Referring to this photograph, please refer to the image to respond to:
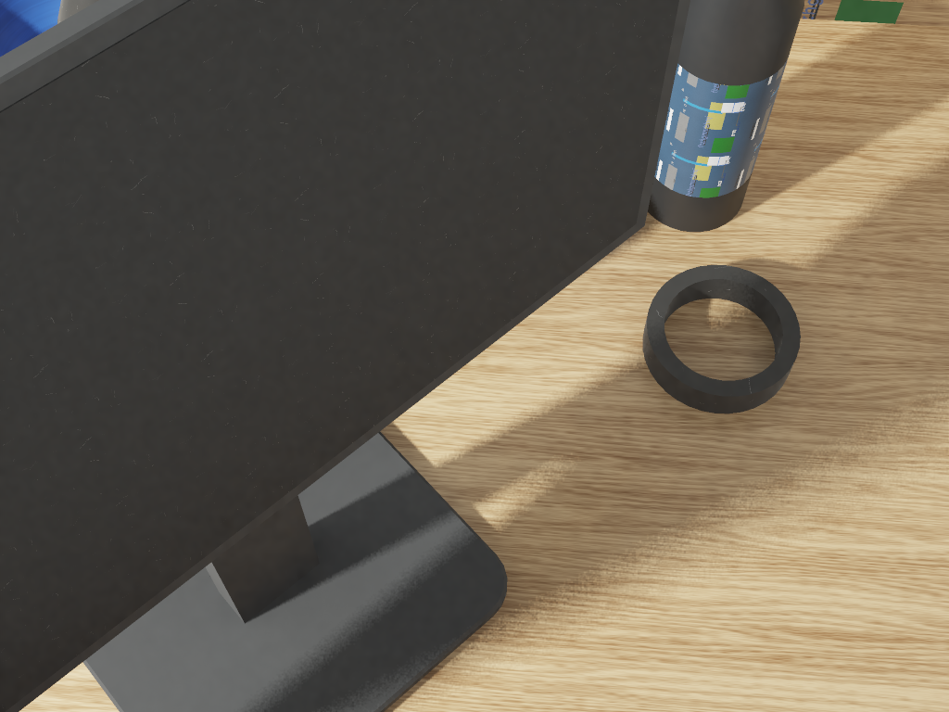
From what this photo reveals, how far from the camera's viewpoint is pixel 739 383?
778 millimetres

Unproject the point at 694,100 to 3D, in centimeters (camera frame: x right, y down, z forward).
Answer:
(13.4, -15.5, 75.2)

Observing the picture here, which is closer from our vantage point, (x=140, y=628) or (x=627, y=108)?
(x=627, y=108)

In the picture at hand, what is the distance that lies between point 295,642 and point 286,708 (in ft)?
0.124

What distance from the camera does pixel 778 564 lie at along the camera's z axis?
744 millimetres

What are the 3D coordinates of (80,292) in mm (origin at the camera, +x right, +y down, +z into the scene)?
(-125, -20, 393)

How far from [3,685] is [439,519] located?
11.11 inches

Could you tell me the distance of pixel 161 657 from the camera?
2.320 feet

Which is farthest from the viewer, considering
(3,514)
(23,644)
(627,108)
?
(627,108)

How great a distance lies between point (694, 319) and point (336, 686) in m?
0.334

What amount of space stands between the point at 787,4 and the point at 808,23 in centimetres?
28.2

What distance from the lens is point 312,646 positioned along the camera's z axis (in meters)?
0.710

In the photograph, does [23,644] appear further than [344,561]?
No

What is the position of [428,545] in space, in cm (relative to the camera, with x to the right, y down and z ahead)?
(-2.7, 11.3, 74.0)

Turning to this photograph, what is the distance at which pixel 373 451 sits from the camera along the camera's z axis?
770 mm

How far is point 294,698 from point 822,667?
11.91 inches

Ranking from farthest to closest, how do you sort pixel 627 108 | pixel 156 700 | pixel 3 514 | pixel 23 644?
1. pixel 156 700
2. pixel 627 108
3. pixel 23 644
4. pixel 3 514

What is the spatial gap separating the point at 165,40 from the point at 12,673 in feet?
1.042

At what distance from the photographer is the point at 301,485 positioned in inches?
24.22

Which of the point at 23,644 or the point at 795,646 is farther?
the point at 795,646

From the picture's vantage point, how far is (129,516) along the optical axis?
0.514m

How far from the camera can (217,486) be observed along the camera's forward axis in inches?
21.69

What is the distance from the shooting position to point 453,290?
58.3cm
